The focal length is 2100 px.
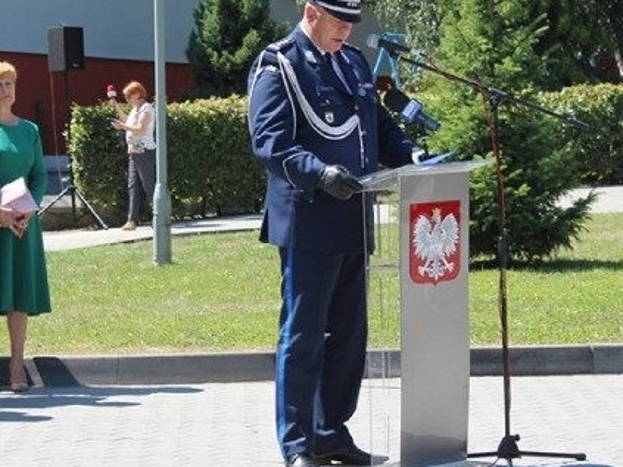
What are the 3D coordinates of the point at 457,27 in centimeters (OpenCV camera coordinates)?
(113, -159, 1618)

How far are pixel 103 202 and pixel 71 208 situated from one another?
76cm

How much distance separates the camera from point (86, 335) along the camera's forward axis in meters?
13.5

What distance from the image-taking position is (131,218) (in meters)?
24.8

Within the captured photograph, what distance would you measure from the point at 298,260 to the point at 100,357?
13.2ft

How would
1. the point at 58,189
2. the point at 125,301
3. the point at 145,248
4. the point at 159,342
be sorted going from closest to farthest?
1. the point at 159,342
2. the point at 125,301
3. the point at 145,248
4. the point at 58,189

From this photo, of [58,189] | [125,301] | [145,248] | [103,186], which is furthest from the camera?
[58,189]

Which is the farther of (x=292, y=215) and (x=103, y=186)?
(x=103, y=186)

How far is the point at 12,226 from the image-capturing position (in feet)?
39.5

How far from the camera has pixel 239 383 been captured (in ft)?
40.5

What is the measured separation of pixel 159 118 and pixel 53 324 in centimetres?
506

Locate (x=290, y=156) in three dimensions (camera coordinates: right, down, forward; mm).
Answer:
(-83, -309, 8458)

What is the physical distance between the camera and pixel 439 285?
8.61 meters

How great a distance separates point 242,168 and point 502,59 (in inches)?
418

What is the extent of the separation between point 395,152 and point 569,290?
19.9ft

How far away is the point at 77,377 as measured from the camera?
12.5 m

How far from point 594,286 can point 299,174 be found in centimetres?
704

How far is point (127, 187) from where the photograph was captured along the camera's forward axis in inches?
1007

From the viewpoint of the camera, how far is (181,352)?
493 inches

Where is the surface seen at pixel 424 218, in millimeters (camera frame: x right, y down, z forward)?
(460, -60, 8526)

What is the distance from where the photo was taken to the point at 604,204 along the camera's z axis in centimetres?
2400

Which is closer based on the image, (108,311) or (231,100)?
(108,311)

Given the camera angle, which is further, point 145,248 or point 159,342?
point 145,248
